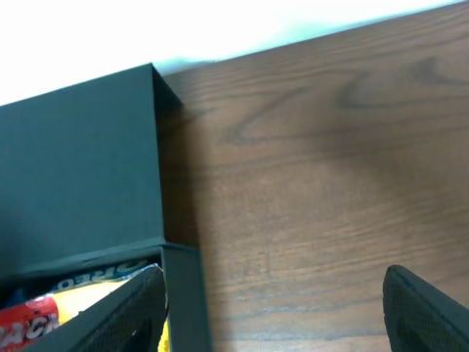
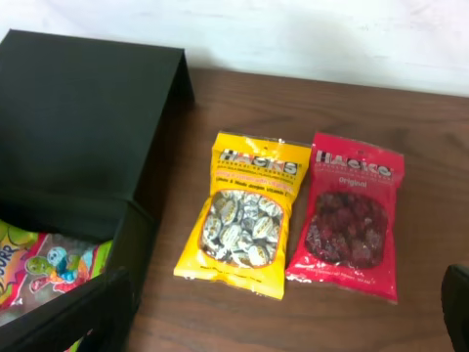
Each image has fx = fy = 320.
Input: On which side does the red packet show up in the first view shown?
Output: left
